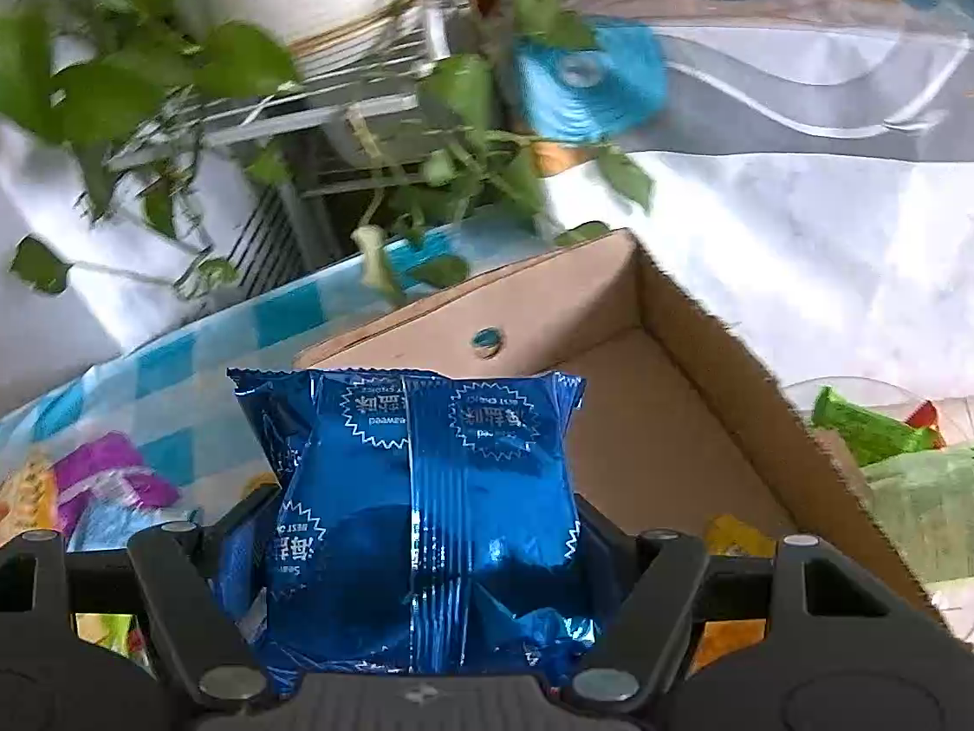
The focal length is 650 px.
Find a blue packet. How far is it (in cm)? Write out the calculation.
Pixel: (423, 544)
Edge pixels: (276, 527), (579, 526)
Size in pixels = √((579 − 276)² + (527 − 526)²) = 303 px
Physical size ≈ 5.6 cm
Depth = focal length × physical size ÷ size in pixels = 650 × 5.6 ÷ 303 = 12.0 cm
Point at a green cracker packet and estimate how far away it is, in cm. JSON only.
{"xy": [871, 434], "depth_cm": 42.5}
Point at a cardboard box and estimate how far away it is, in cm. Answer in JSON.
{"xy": [683, 431], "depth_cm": 31.0}
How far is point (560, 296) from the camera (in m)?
0.336
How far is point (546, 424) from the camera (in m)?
0.127
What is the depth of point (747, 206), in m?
0.447
